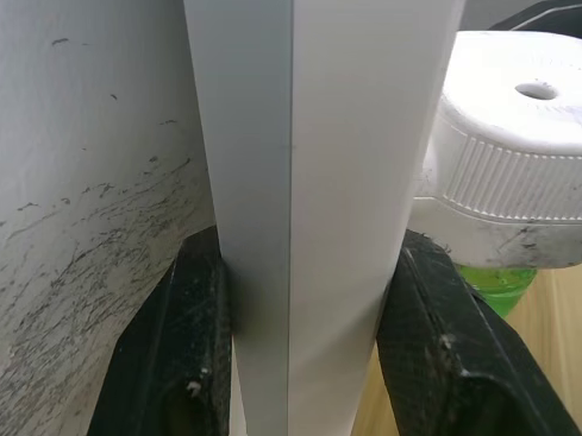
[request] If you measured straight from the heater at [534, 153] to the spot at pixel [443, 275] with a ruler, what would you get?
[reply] 1.2 inches
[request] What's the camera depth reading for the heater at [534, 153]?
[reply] 3.4 inches
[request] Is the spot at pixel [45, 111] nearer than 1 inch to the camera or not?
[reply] No
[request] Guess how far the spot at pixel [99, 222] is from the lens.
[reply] 3.5 inches
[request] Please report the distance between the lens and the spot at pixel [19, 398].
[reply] 3.5 inches
